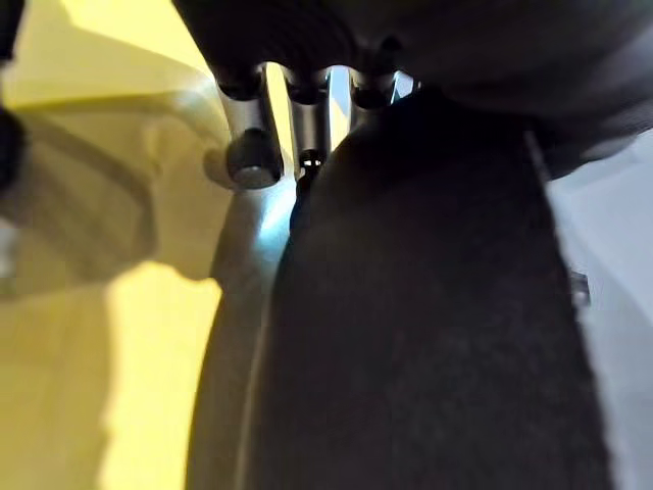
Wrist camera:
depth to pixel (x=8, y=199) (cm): 8.2
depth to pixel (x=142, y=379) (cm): 8.6
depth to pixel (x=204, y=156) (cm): 10.8
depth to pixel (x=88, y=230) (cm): 8.8
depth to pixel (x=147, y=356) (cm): 8.7
